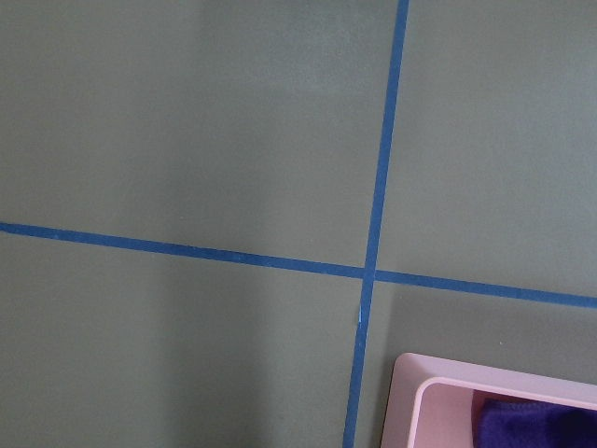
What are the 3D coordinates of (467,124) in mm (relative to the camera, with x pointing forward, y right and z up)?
(398, 155, 90)

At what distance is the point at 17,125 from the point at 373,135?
1.082 feet

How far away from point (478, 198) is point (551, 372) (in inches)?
6.79

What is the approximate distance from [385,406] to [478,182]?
221 millimetres

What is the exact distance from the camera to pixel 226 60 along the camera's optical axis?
1.310 feet

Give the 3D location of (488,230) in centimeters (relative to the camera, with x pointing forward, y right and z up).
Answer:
(39.5, 17.3, -0.7)

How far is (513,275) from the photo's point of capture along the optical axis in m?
0.39

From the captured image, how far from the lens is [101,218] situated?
1.298 ft

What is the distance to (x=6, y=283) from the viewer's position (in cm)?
39.4

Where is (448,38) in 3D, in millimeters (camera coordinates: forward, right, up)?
(400, 138, 170)

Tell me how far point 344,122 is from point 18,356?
36.8cm

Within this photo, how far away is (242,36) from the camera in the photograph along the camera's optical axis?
400 millimetres

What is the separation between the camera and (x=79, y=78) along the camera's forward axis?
0.40 metres

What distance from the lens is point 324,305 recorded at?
0.39 metres

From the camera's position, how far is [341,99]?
39.8cm

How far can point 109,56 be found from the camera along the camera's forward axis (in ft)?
1.31

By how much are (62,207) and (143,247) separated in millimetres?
83

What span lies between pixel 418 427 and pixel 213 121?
333mm
